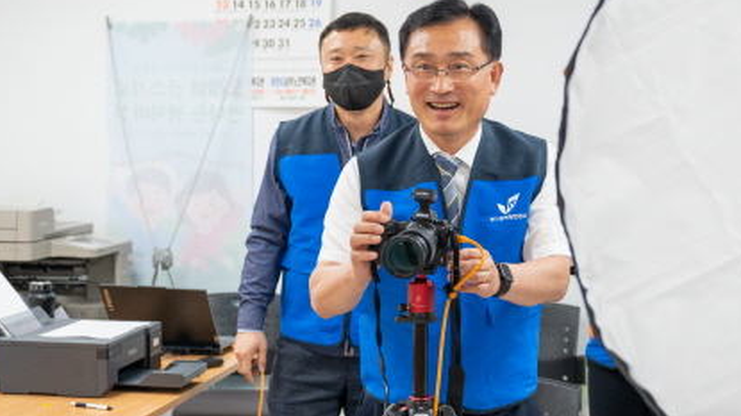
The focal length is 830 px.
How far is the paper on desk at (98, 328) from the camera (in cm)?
244.8
